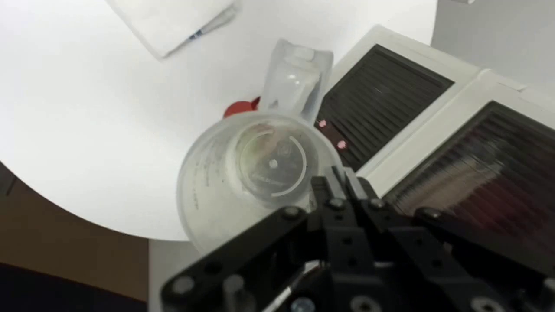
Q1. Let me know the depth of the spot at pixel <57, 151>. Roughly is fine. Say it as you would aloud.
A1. twenty-three inches

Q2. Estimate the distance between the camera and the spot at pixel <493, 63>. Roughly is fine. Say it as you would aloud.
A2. thirty inches

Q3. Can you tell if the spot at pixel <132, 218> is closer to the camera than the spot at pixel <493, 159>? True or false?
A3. false

